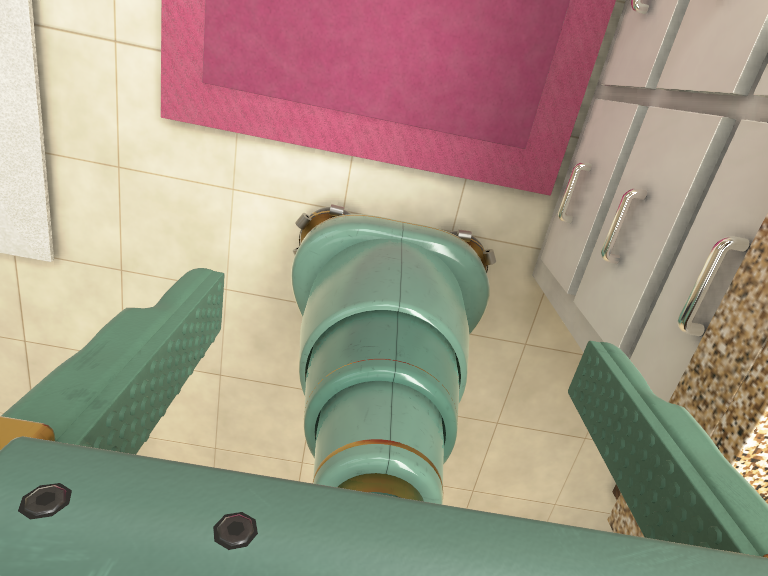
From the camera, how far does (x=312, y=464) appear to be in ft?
5.540

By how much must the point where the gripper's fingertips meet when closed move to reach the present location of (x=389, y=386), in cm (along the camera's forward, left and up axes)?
(56.9, -0.2, -13.0)

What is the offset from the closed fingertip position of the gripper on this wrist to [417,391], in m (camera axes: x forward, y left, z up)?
(0.586, -0.044, -0.141)

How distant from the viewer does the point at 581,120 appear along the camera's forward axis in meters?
1.219

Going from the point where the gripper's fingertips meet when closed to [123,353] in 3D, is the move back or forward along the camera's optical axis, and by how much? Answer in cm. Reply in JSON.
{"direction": "back", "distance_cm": 5.2}

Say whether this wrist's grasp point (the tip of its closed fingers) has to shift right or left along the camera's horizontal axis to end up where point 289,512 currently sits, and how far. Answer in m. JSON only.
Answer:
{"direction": "left", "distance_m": 0.017}

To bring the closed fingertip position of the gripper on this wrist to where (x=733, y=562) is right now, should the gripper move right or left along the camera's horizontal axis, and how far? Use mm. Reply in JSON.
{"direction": "right", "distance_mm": 40}

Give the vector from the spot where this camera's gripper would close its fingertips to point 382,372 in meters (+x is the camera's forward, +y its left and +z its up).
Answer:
(0.570, 0.008, -0.109)

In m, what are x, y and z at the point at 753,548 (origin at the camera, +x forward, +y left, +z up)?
(0.085, -0.064, -0.045)

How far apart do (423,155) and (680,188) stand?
0.627 meters

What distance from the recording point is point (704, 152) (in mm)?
709

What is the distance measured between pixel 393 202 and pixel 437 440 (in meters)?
0.763

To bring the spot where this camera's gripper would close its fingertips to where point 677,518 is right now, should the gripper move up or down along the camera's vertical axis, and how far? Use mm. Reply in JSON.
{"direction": "down", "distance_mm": 32}

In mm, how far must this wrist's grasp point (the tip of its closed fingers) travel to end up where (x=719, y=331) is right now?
546

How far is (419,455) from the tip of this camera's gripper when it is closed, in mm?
519

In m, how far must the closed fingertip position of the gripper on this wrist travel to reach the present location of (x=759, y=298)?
0.519

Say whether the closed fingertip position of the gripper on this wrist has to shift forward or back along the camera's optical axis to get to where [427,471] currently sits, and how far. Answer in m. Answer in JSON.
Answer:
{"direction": "forward", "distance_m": 0.469}

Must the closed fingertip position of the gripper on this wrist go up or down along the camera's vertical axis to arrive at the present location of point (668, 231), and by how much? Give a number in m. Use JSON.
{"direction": "up", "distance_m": 0.101}

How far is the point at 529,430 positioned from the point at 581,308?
0.744 m

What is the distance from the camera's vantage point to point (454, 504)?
1747 millimetres
